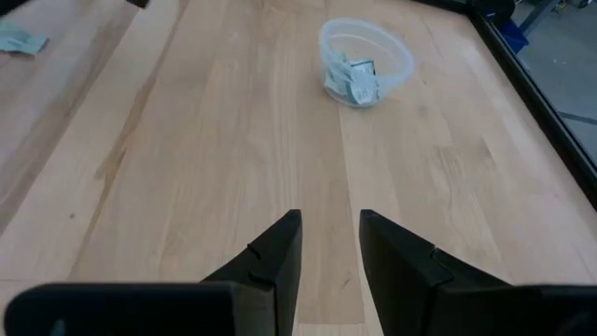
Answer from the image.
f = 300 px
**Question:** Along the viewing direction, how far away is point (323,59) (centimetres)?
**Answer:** 31.5 centimetres.

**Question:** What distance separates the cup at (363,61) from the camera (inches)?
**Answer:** 12.8 inches.

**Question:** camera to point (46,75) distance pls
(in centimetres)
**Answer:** 26.1 centimetres.

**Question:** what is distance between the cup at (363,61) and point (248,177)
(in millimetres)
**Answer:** 180 millimetres.

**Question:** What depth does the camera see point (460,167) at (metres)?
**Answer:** 0.331 metres.

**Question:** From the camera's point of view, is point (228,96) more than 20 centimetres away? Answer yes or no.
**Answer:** Yes.

